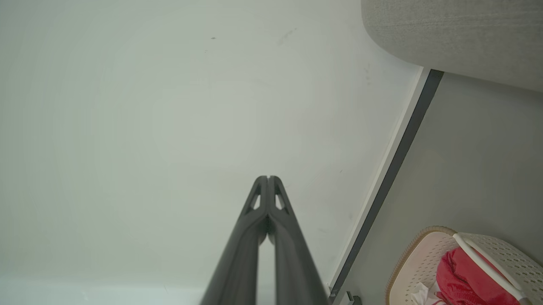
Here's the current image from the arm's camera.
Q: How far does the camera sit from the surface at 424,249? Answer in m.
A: approx. 0.424 metres
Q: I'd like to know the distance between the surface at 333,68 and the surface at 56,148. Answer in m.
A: approx. 0.794 metres
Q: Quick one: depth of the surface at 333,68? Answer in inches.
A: approx. 21.2 inches
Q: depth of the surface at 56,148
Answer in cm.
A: approx. 56.9 centimetres
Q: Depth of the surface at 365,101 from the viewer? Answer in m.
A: approx. 0.583 metres
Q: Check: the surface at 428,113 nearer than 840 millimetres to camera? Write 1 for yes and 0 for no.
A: 1
